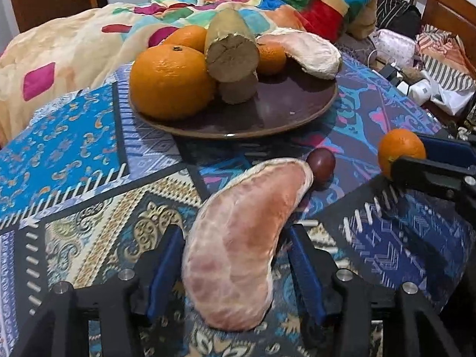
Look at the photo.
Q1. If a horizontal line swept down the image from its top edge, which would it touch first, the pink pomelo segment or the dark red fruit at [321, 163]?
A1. the dark red fruit

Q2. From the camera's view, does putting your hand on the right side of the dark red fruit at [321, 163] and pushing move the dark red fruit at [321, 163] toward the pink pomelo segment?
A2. yes

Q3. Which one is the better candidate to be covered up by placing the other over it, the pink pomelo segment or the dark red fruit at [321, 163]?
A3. the dark red fruit

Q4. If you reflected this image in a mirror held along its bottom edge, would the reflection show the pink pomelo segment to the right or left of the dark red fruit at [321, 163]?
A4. left

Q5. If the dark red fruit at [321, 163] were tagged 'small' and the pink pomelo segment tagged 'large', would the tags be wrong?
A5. no

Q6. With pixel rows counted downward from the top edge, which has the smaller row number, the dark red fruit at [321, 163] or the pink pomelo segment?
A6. the dark red fruit

